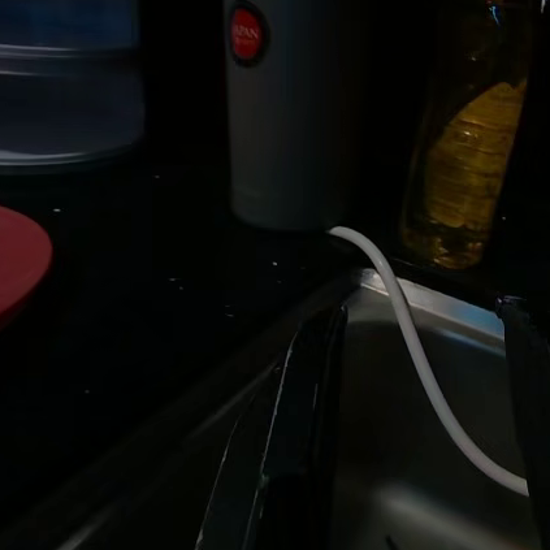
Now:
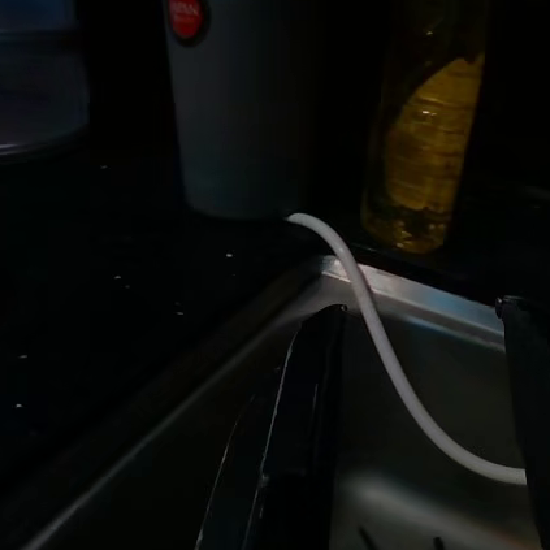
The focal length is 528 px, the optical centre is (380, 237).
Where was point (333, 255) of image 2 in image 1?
[372, 268]
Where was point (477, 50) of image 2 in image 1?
[520, 75]
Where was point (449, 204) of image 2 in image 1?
[486, 223]
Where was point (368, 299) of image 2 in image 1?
[406, 312]
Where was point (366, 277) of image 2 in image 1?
[403, 291]
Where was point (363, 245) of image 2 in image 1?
[401, 259]
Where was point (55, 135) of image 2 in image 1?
[114, 146]
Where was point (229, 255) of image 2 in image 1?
[274, 264]
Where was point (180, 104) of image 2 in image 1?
[234, 120]
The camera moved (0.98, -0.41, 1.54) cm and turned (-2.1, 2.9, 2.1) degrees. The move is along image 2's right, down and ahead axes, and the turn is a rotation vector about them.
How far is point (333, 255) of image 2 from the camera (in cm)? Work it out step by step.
Same point in image 1: (372, 268)
Lens distortion: small
Corrected for the turn = (372, 268) rotated by (2.1, -2.9, -2.1) degrees = (346, 249)
Shift in x = 346 - 333 = 13 px
Pixels from centre = 346 - 380 = -34 px
Depth = (focal length * move right - pixels from centre * move ahead) / shift = (528 * 0.98 - (-34) * 1.54) / 13 = (517.44 - (-52.36)) / 13 = 569.8 / 13 = 43.8 cm
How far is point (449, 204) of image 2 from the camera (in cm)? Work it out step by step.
Same point in image 1: (486, 223)
Lens distortion: small
Corrected for the turn = (486, 223) rotated by (2.1, -2.9, -2.1) degrees = (458, 200)
Shift in x = 458 - 449 = 9 px, too small to triangulate
Estimated depth ≈ 43.0 cm
